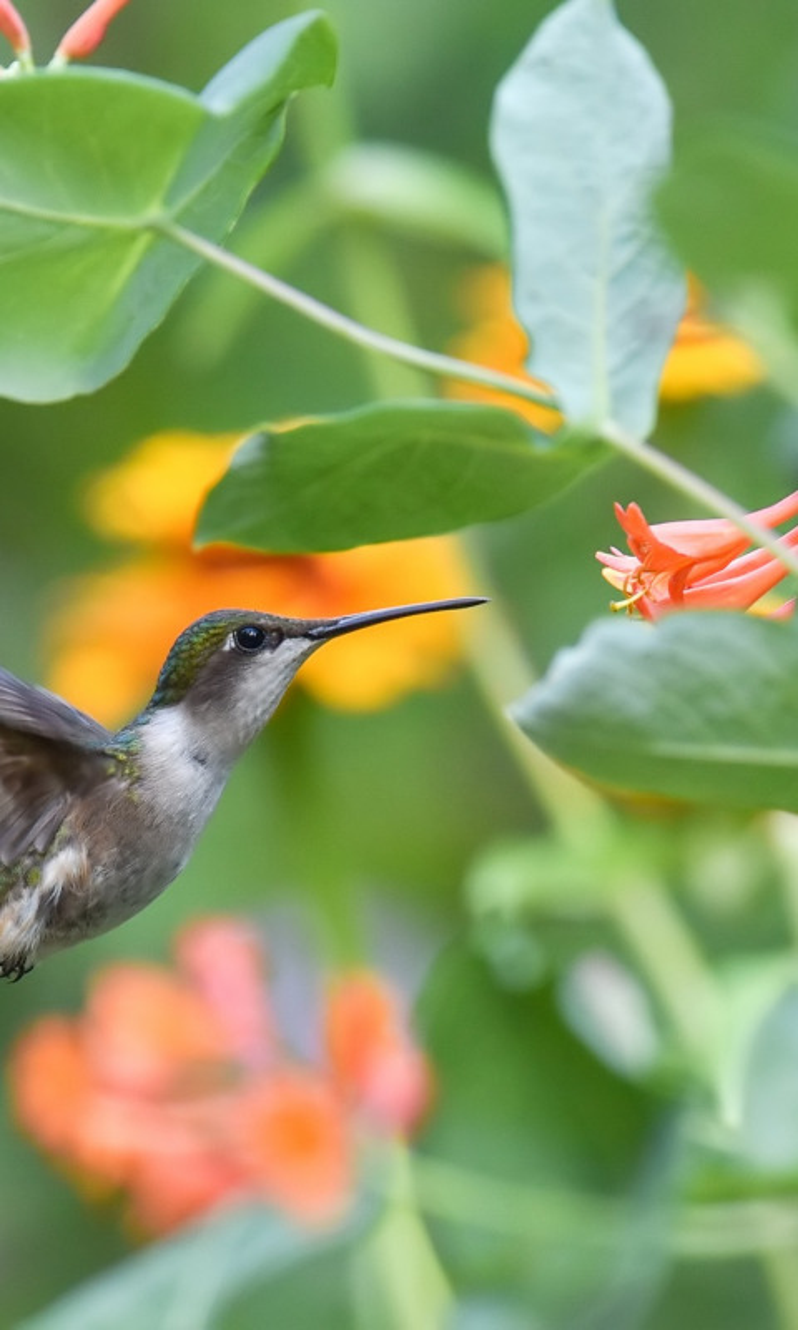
How much farther away does the blurred orange flower seen at 231,577 sit than the spot at 647,265 (cm)?
=> 19
how far away is the spot at 283,496 from the camera in this shot
In cm, please.
=> 29
Please tell me the depth of the green leaf seen at 384,477 as seen from the camera. In cm, please.
=> 29
So how far away from us is the thin branch seen at 351,326 in this picture (cm)?
=> 28
Depth order question: does the spot at 20,712 come after the spot at 175,482 going away from the camera? True or false?
=> false
